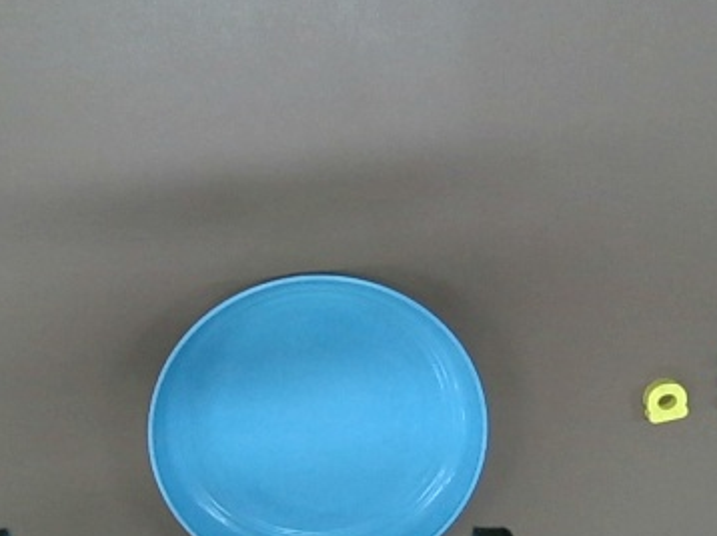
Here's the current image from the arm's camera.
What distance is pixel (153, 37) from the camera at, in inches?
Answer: 16.1 inches
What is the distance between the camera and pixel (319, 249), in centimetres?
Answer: 44.9 centimetres
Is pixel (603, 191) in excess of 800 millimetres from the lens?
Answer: Nope
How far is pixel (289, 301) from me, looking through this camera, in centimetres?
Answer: 44.9 centimetres
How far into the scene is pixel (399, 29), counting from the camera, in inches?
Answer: 16.6 inches
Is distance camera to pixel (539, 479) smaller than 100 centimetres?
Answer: Yep
